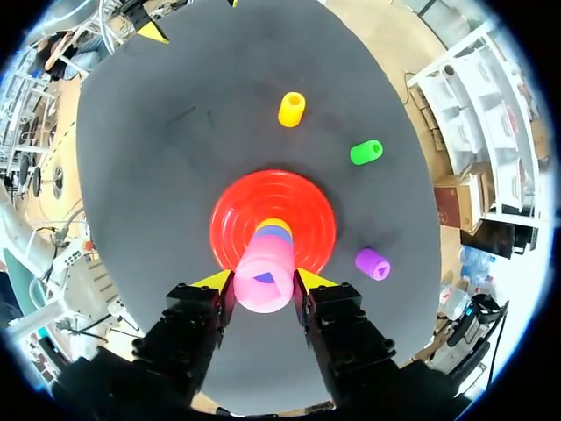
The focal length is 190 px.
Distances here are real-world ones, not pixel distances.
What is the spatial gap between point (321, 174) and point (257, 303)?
0.20 meters

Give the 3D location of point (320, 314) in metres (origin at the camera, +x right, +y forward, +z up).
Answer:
(0.022, 0.069, -0.048)

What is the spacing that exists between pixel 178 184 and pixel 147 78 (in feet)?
0.77

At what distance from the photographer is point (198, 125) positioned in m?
0.24

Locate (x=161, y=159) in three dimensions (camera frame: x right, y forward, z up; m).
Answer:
(-0.168, 0.246, 0.071)

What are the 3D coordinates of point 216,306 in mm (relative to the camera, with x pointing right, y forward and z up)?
(-25, 75, -48)

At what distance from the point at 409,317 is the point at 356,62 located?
531mm

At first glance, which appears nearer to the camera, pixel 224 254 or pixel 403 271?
pixel 224 254

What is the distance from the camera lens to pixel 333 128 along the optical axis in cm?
24.3

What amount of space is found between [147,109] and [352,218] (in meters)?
0.38

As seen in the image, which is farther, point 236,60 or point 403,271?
point 403,271

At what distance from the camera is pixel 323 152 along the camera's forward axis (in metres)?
0.25

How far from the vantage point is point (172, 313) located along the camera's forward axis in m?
0.07

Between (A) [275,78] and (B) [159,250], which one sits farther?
(B) [159,250]

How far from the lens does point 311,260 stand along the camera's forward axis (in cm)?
23.5

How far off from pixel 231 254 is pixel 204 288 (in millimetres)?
147

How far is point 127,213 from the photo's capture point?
25.3 cm

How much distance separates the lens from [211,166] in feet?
0.81

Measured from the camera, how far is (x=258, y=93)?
23.9 centimetres

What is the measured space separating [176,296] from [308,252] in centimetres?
18.7

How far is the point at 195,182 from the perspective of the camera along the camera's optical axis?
24.9cm
